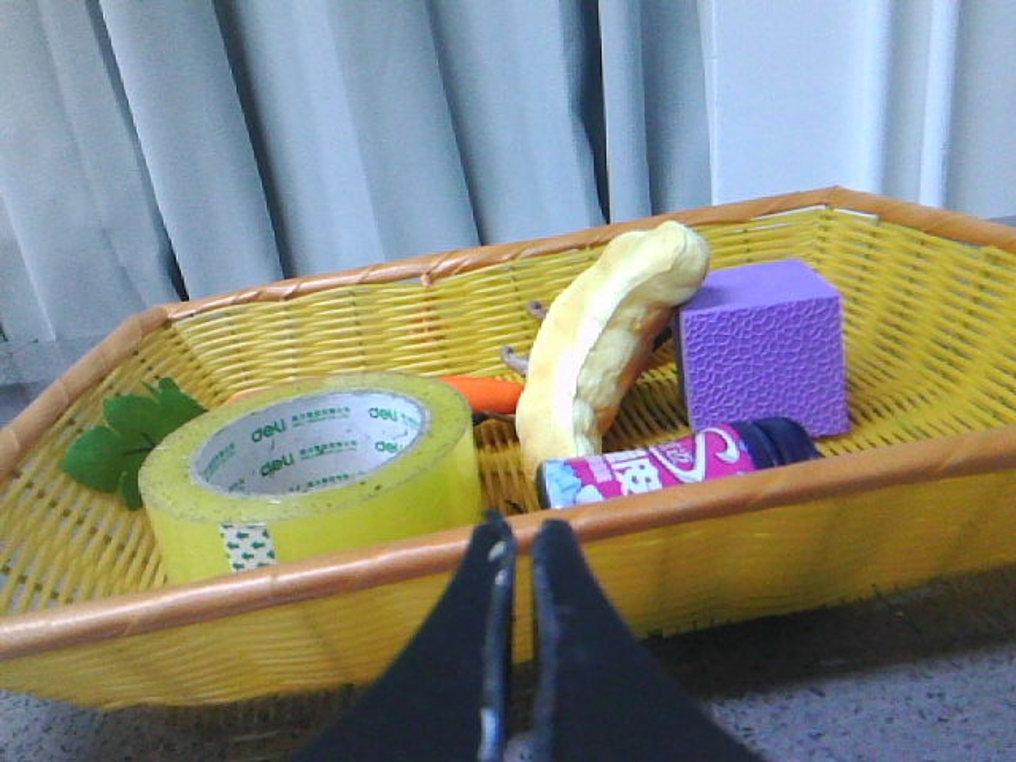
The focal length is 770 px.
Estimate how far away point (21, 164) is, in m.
0.557
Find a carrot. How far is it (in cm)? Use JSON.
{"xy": [481, 391], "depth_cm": 35.2}
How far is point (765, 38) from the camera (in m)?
0.576
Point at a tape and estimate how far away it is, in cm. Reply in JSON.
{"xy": [311, 465], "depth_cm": 31.0}
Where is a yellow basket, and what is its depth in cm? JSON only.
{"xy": [665, 550], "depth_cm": 18.6}
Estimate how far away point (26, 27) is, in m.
0.532
